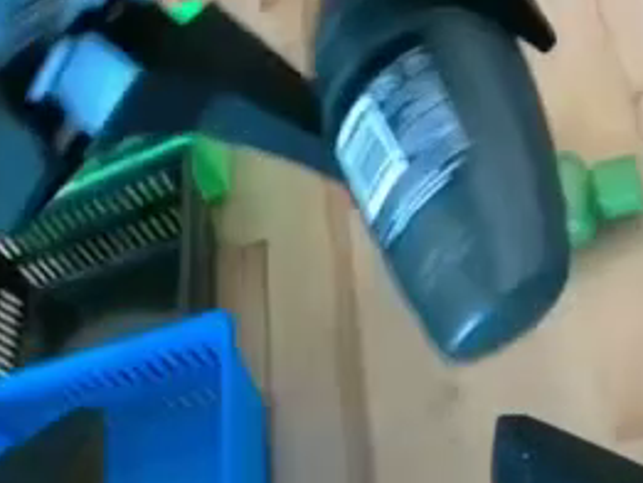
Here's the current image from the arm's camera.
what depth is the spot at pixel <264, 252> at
Looks like 41.2 cm.
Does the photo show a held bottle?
yes
